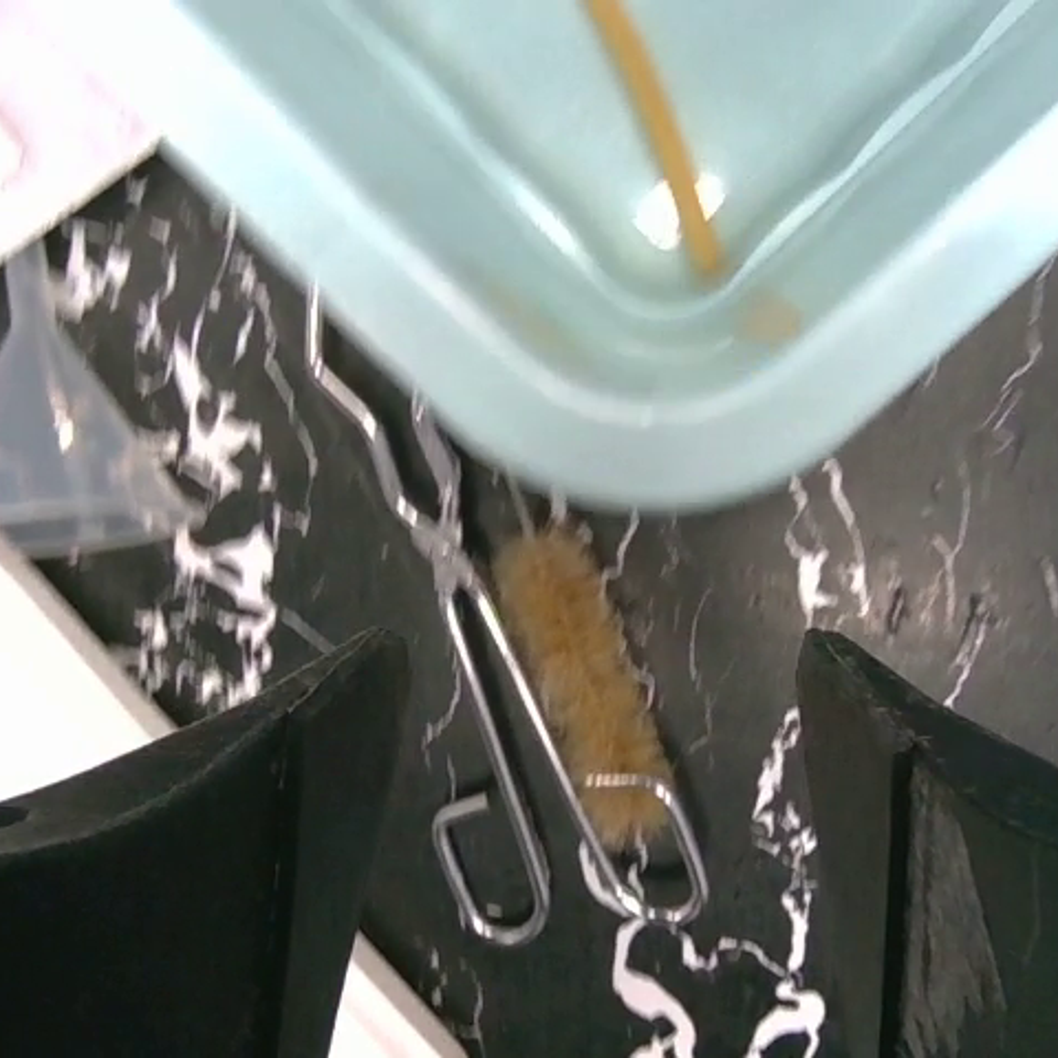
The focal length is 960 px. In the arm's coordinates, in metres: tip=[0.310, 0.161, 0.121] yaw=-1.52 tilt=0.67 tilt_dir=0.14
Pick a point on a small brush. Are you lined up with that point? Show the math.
Small brush: pixel (552, 594)
Going straight down, the gripper lands at: (638, 522)
Error right in the image ~ -0.021 m
Error up in the image ~ -0.015 m
Image right, in the arm's axes = (cos(yaw), sin(yaw)) = (cos(-1.52), sin(-1.52)) = (0.051, -0.999)
Image up, in the arm's axes = (-sin(yaw), cos(yaw)) = (0.999, 0.051)
Move = error right * image right + error up * image up = -0.021 * (0.051, -0.999) + (-0.015) * (0.999, 0.051) = (-0.016, 0.020) m
Target = tip + move = (0.310, 0.161) + (-0.016, 0.020) = (0.294, 0.181) m
Length of the move = sqrt((-0.016)**2 + 0.020**2) = 0.026 m
Lined up (within 0.02 m)? 0.026 >= 0.02, so no
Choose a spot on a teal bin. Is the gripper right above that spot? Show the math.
Teal bin: pixel (922, 133)
Going straight down, the gripper lands at: (638, 522)
Error right in the image ~ 0.067 m
Error up in the image ~ 0.095 m
Image right, in the arm's axes = (cos(yaw), sin(yaw)) = (cos(-1.52), sin(-1.52)) = (0.051, -0.999)
Image up, in the arm's axes = (-sin(yaw), cos(yaw)) = (0.999, 0.051)
Move = error right * image right + error up * image up = 0.067 * (0.051, -0.999) + 0.095 * (0.999, 0.051) = (0.098, -0.062) m
Target = tip + move = (0.310, 0.161) + (0.098, -0.062) = (0.408, 0.099) m
Length of the move = sqrt(0.098**2 + (-0.062)**2) = 0.116 m
Lined up (within 0.02 m)? 0.116 >= 0.02, so no
